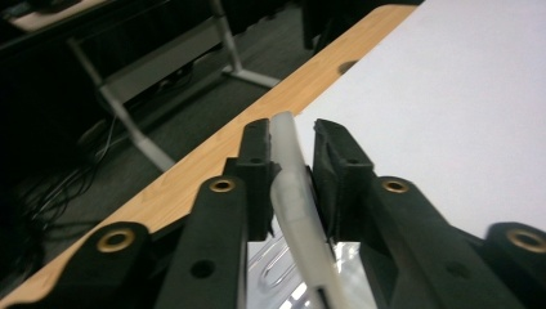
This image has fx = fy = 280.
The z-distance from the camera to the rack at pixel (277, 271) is 0.220 m.
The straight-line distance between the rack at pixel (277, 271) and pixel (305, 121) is 0.184 m.
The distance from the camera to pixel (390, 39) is 0.444 m.
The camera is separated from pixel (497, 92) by 0.309 m.
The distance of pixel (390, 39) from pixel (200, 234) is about 0.480 m.
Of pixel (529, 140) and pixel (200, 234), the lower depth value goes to pixel (200, 234).
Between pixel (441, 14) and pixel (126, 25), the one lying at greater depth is pixel (126, 25).
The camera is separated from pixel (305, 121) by 0.343 m.
